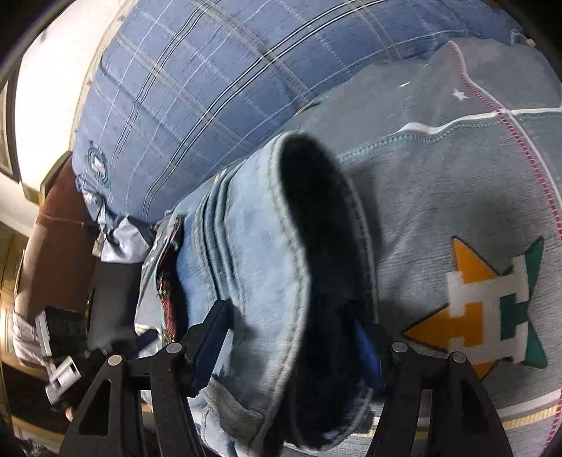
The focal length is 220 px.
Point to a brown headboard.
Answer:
[53, 246]

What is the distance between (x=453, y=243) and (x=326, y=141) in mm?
158

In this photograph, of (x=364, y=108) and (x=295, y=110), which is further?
(x=295, y=110)

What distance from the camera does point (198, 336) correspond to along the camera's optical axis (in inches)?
3.34

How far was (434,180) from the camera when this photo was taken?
0.377ft

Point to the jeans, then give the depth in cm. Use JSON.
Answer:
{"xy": [253, 267], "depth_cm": 10.5}

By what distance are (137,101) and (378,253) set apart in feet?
1.650

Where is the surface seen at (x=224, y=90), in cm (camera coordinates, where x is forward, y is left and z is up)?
(27.8, 9.4, 26.1)

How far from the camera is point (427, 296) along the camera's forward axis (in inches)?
4.03

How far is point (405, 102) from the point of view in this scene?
5.54 inches

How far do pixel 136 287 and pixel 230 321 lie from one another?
23.90 inches

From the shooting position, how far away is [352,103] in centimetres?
19.3

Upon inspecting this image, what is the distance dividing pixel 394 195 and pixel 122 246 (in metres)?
0.732

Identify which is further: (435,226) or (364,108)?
(364,108)

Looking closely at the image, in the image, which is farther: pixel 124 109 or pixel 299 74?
pixel 124 109

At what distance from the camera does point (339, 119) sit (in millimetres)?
200

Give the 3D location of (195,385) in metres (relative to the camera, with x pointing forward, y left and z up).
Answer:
(0.065, 0.032, -0.051)

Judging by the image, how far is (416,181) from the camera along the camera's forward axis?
0.403 ft

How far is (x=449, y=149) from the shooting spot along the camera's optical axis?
11.0cm
